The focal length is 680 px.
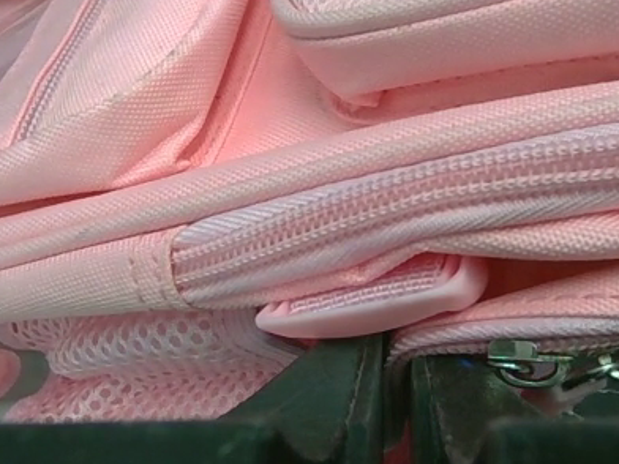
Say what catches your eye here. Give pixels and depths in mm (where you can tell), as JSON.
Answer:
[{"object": "student bag", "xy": [542, 153], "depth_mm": 96}, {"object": "mesh pocket", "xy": [130, 343]}]

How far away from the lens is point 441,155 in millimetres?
104

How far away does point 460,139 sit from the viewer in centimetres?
10.3

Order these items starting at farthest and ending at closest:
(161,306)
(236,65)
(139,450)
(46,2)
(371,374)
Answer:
(46,2)
(236,65)
(161,306)
(371,374)
(139,450)

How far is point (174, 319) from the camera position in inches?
4.84

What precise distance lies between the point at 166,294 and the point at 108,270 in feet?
0.037

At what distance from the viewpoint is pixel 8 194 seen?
0.436 feet

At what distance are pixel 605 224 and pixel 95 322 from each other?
90mm

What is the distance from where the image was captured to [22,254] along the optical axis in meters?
0.129

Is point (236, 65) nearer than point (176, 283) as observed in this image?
No

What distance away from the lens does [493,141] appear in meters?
0.102

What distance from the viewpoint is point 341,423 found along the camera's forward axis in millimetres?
75

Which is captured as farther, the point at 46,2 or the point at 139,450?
the point at 46,2

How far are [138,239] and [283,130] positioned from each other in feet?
0.119

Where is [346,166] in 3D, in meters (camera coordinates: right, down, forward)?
(0.006, -0.010, 0.109)

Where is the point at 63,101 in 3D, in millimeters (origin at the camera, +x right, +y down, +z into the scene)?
(-45, -24, 135)

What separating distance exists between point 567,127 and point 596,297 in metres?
0.026

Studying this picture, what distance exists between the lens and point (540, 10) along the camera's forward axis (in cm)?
10.6
